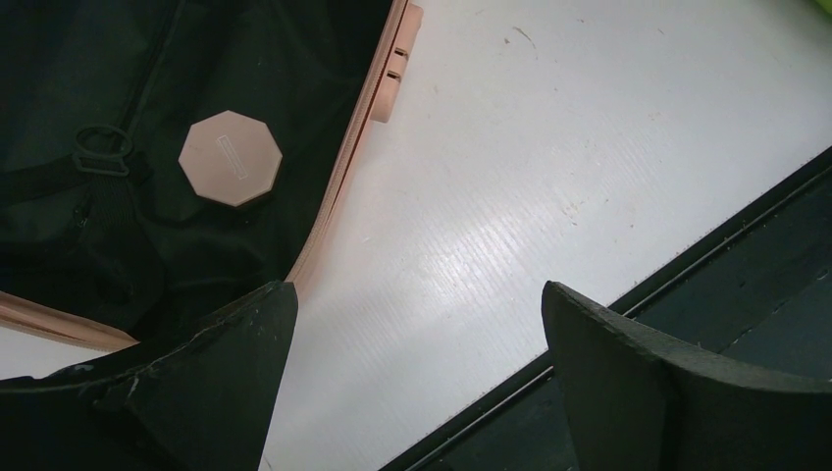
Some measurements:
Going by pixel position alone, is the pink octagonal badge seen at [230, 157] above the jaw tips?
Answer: Yes.
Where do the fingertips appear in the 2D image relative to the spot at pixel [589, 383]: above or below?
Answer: The fingertips appear above the spot at pixel [589, 383] in the 2D image.
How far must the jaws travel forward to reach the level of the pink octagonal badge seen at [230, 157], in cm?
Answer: 15 cm ahead.
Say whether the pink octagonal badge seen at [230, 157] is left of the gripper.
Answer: yes
